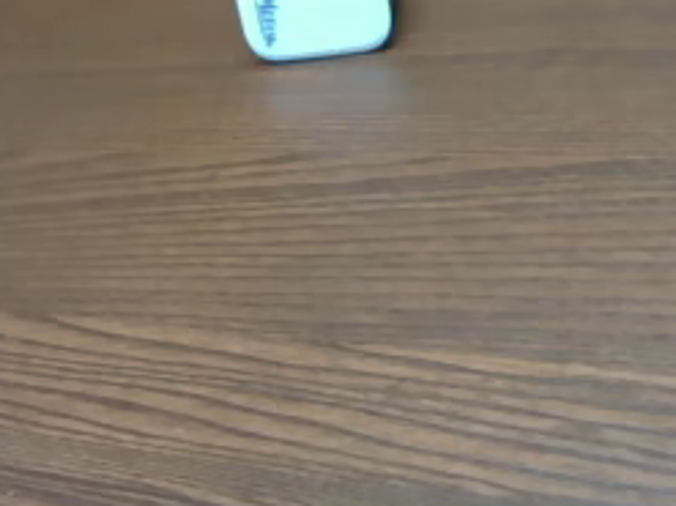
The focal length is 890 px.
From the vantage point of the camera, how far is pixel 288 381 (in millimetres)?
338

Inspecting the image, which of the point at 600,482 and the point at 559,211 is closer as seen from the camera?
the point at 600,482

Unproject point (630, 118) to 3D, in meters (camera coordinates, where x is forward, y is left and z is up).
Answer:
(0.416, -0.140, 0.064)

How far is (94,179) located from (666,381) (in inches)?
12.19

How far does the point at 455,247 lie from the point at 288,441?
111mm

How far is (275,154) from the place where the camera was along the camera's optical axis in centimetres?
45.8

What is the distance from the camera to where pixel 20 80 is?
23.41 inches

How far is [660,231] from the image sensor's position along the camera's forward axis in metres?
0.355

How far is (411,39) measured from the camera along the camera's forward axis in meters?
0.523

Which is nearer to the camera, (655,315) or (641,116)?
(655,315)

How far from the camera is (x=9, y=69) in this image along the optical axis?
0.616 metres

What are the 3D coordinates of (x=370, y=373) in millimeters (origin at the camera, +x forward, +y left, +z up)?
(332, -12, -44)

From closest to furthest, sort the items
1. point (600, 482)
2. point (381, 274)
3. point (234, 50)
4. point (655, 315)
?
point (600, 482)
point (655, 315)
point (381, 274)
point (234, 50)

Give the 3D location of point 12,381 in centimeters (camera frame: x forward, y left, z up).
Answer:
(37.0, 13.3, -5.2)

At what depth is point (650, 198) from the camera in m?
0.371

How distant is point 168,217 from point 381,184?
10.6cm

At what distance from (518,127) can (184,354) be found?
19.3cm

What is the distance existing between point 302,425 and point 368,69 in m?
0.250

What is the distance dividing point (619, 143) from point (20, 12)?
504 mm

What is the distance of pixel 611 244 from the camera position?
35.5cm

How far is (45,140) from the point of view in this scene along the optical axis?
1.713 feet

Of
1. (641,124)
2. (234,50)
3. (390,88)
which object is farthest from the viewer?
(234,50)

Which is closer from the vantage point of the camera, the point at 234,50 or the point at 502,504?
the point at 502,504
